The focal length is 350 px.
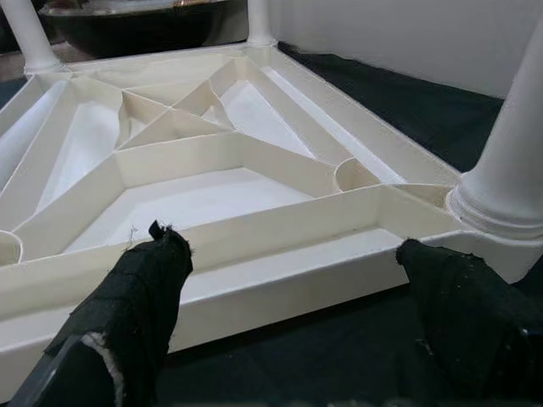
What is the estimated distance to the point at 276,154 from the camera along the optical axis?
25.6cm

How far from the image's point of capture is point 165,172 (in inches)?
10.45

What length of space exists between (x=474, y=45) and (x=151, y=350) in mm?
511

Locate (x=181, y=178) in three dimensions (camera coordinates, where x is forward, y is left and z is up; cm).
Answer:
(27.1, 7.4, 1.8)

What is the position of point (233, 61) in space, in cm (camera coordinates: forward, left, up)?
(48.1, 5.8, 19.6)

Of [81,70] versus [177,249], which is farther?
[81,70]

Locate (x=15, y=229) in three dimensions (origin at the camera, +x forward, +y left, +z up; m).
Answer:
(0.179, 0.135, -0.014)

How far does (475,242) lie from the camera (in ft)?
0.546

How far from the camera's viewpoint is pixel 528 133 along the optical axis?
142mm

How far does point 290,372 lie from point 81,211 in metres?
0.165

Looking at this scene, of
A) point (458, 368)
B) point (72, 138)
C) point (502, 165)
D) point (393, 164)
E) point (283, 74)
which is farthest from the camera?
point (283, 74)

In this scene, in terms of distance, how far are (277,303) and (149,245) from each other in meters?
0.089

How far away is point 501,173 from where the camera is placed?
0.517ft

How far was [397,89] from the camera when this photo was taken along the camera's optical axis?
45.2 cm

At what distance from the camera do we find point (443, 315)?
0.264 ft

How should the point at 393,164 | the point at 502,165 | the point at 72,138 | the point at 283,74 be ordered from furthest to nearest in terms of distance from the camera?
the point at 283,74 → the point at 72,138 → the point at 393,164 → the point at 502,165

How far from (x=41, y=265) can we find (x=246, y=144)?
15.9cm

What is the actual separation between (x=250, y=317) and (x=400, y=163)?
0.539ft

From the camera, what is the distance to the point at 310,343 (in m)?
0.163

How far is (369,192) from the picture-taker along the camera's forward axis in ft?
0.642

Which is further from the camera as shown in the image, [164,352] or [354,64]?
[354,64]

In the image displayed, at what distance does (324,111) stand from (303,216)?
7.74 inches

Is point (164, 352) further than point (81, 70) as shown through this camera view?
No
